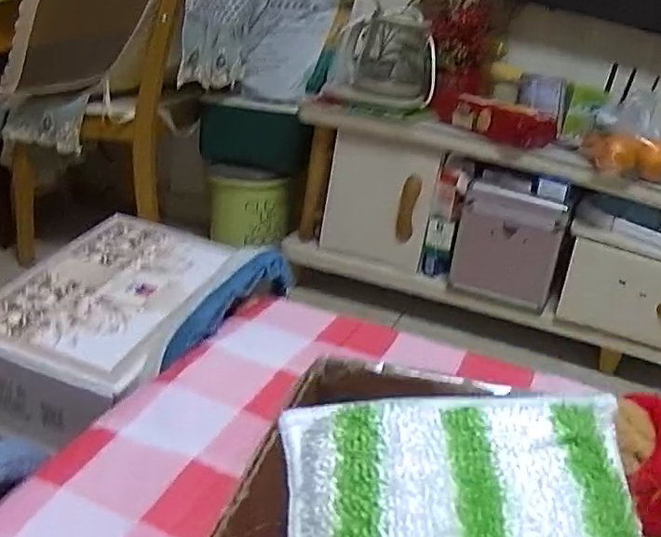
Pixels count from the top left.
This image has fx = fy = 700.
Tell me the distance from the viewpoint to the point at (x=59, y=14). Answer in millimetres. About 1335 mm.
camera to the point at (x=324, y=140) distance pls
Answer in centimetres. I'd estimate 147.4 cm.
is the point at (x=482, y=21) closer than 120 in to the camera yes
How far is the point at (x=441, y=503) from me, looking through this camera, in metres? Estimated at 0.142 m.
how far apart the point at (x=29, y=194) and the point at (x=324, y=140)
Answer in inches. It comes to 29.6 in.
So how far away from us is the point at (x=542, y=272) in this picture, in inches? I'd estimate 51.6 in.
